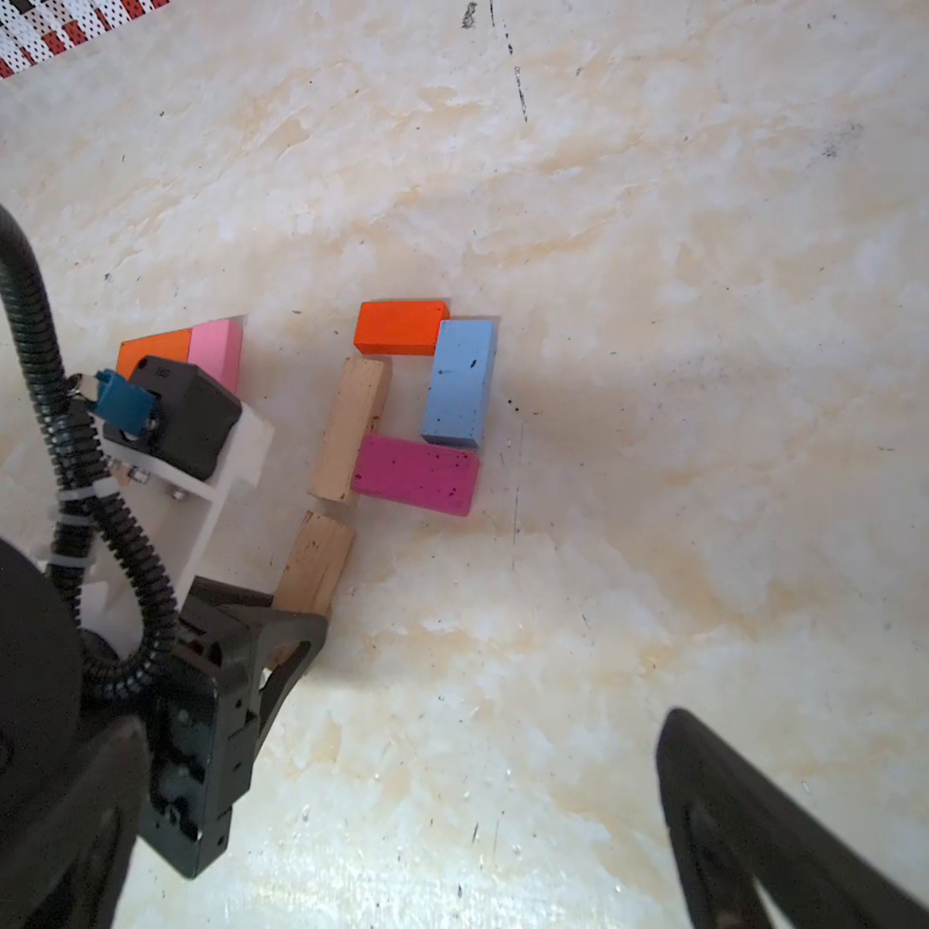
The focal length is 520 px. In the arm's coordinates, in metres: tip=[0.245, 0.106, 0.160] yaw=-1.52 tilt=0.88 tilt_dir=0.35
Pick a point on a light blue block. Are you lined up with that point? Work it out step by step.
Light blue block: pixel (460, 382)
Where the gripper would land if lowered vertically: (507, 704)
Offset right in the image ~ -0.012 m
Offset up in the image ~ 0.140 m
Image right, in the arm's axes = (cos(yaw), sin(yaw)) = (cos(-1.52), sin(-1.52)) = (0.051, -0.999)
Image up, in the arm's axes = (-sin(yaw), cos(yaw)) = (0.999, 0.051)
Move = offset right * image right + offset up * image up = -0.012 * (0.051, -0.999) + 0.140 * (0.999, 0.051) = (0.139, 0.019) m
Target = tip + move = (0.245, 0.106) + (0.139, 0.019) = (0.384, 0.125) m
Distance to move = sqrt(0.139**2 + 0.019**2) = 0.140 m
Lined up (within 0.02 m)? 0.140 >= 0.02, so no
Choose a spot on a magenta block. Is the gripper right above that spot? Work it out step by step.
Magenta block: pixel (411, 475)
Where the gripper would land if lowered vertically: (507, 704)
Offset right in the image ~ -0.039 m
Offset up in the image ~ 0.097 m
Image right, in the arm's axes = (cos(yaw), sin(yaw)) = (cos(-1.52), sin(-1.52)) = (0.051, -0.999)
Image up, in the arm's axes = (-sin(yaw), cos(yaw)) = (0.999, 0.051)
Move = offset right * image right + offset up * image up = -0.039 * (0.051, -0.999) + 0.097 * (0.999, 0.051) = (0.095, 0.044) m
Target = tip + move = (0.245, 0.106) + (0.095, 0.044) = (0.340, 0.150) m
Distance to move = sqrt(0.095**2 + 0.044**2) = 0.105 m
Lined up (within 0.02 m)? 0.105 >= 0.02, so no
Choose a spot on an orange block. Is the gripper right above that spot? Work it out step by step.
Orange block: pixel (400, 325)
Where the gripper would land if lowered vertically: (507, 704)
Offset right in the image ~ -0.044 m
Offset up in the image ~ 0.178 m
Image right, in the arm's axes = (cos(yaw), sin(yaw)) = (cos(-1.52), sin(-1.52)) = (0.051, -0.999)
Image up, in the arm's axes = (-sin(yaw), cos(yaw)) = (0.999, 0.051)
Move = offset right * image right + offset up * image up = -0.044 * (0.051, -0.999) + 0.178 * (0.999, 0.051) = (0.176, 0.053) m
Target = tip + move = (0.245, 0.106) + (0.176, 0.053) = (0.421, 0.159) m
Distance to move = sqrt(0.176**2 + 0.053**2) = 0.184 m
Lined up (within 0.02 m)? 0.184 >= 0.02, so no
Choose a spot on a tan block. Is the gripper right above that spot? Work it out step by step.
Tan block: pixel (351, 431)
Where the gripper would land if lowered vertically: (507, 704)
Offset right in the image ~ -0.072 m
Offset up in the image ~ 0.124 m
Image right, in the arm's axes = (cos(yaw), sin(yaw)) = (cos(-1.52), sin(-1.52)) = (0.051, -0.999)
Image up, in the arm's axes = (-sin(yaw), cos(yaw)) = (0.999, 0.051)
Move = offset right * image right + offset up * image up = -0.072 * (0.051, -0.999) + 0.124 * (0.999, 0.051) = (0.120, 0.078) m
Target = tip + move = (0.245, 0.106) + (0.120, 0.078) = (0.365, 0.184) m
Distance to move = sqrt(0.120**2 + 0.078**2) = 0.143 m
Lined up (within 0.02 m)? 0.143 >= 0.02, so no
